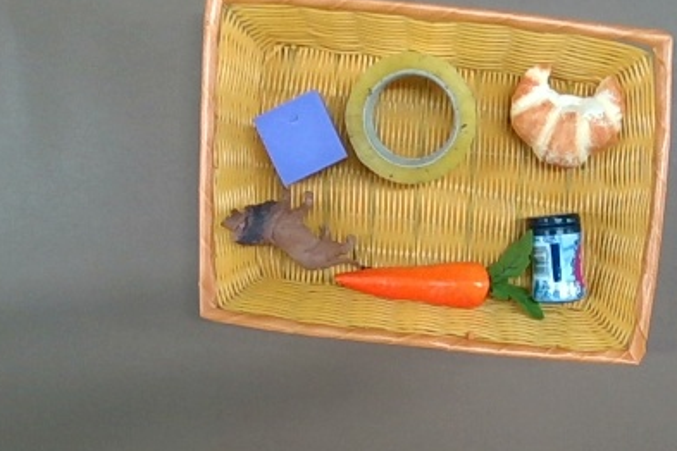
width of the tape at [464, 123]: 11.4 centimeters
